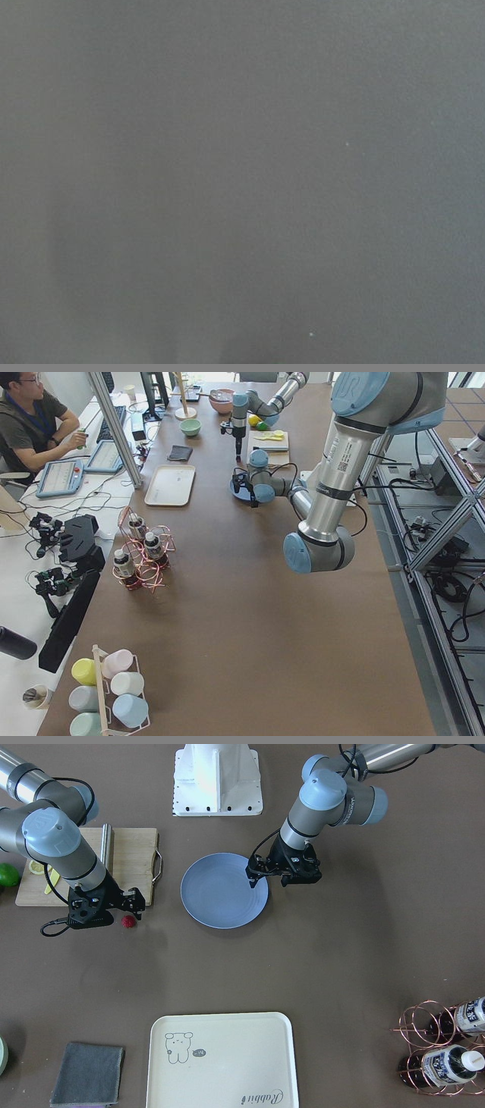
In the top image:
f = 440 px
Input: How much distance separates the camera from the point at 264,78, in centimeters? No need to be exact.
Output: I'd estimate 17 cm.
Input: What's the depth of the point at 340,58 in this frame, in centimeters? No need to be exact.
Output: 17 cm, roughly.
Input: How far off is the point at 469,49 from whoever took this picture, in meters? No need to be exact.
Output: I'd estimate 0.16 m.
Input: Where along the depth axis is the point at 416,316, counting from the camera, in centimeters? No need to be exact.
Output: Estimated at 16 cm.
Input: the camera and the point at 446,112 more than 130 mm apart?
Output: yes
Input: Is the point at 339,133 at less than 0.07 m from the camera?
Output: no
